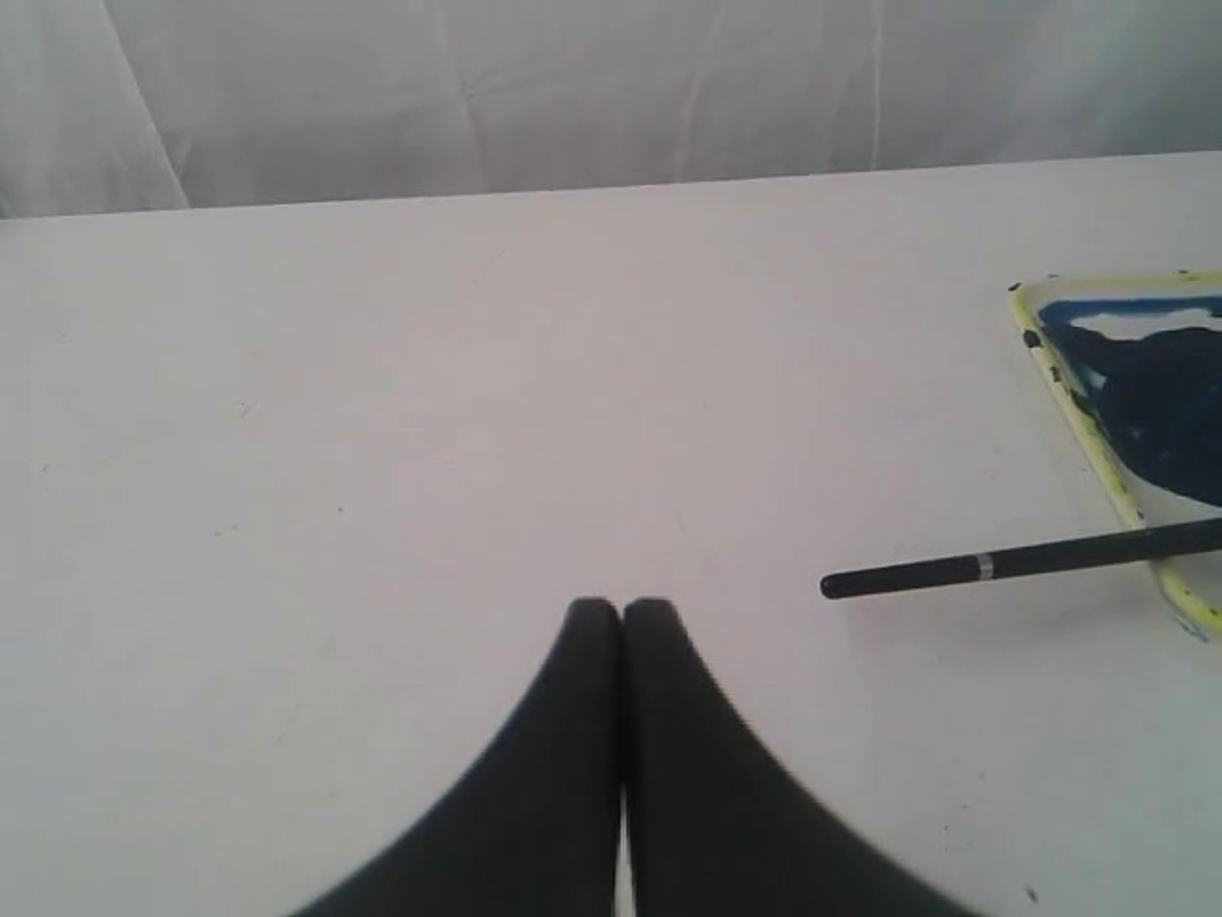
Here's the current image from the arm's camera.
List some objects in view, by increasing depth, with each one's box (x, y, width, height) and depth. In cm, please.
black stick: [821, 518, 401, 80]; 31.8 cm
yellow tray: [1012, 271, 210, 371]; 32.3 cm

